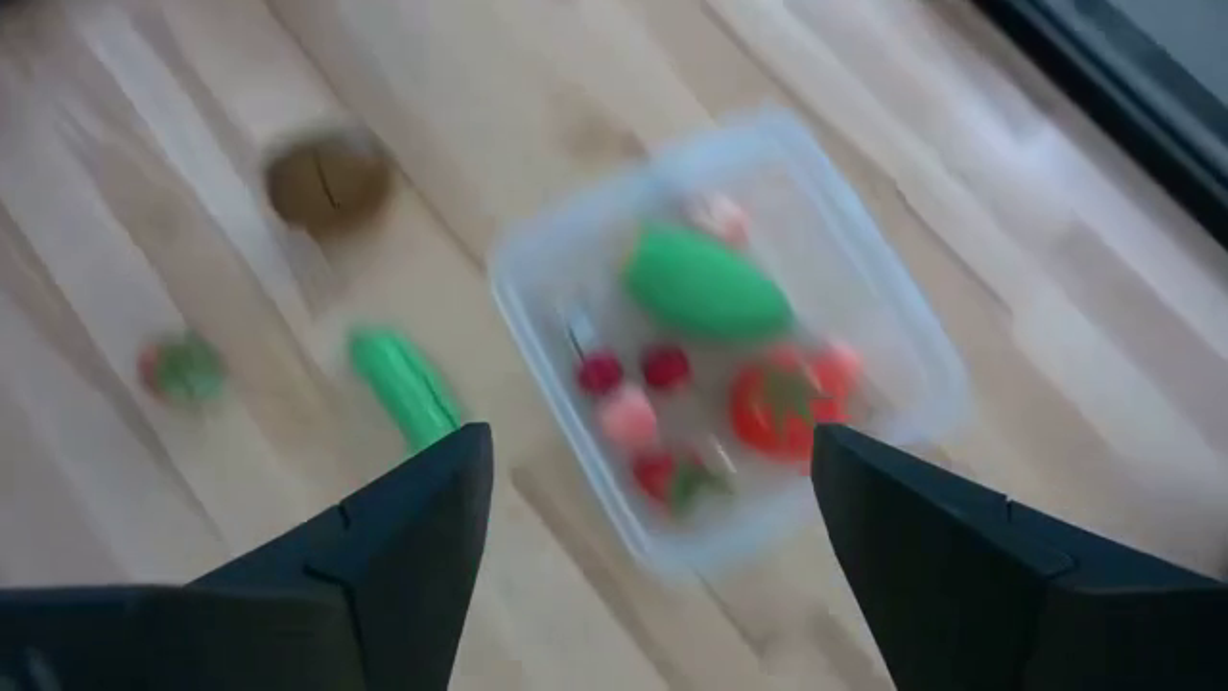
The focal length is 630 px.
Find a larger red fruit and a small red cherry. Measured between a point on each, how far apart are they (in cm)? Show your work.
Larger red fruit: at (791, 390), depth ~ 30.9 cm
Small red cherry: at (599, 373), depth ~ 32.5 cm
Difference across the image ~ 9.5 cm
Depth difference = 32.5 - 30.9 = 1.6 cm
Distance = sqrt(difference across the image**2 + depth difference**2) = sqrt(9.5**2 + 1.6**2) = 9.6 cm
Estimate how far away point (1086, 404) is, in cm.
34.0
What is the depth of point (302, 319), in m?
0.340
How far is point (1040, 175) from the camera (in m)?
0.369
